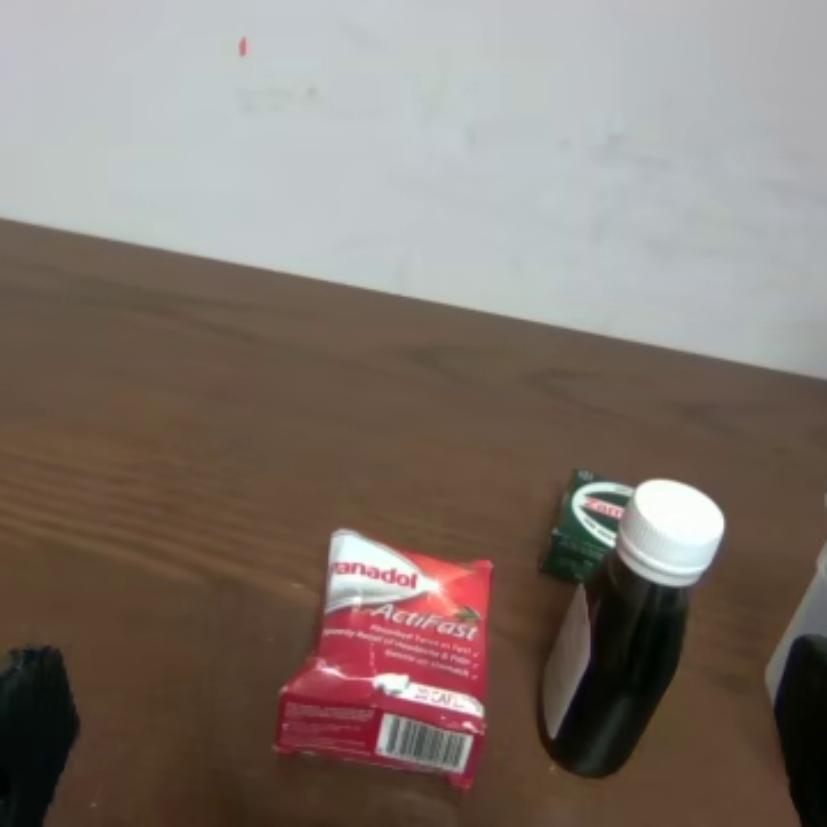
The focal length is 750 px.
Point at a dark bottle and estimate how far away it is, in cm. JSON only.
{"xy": [619, 642], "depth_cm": 24.0}
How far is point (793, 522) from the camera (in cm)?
43.5
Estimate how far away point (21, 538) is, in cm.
33.1
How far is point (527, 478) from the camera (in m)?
0.43
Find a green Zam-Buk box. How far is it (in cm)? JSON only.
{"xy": [593, 504], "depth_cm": 37.1}
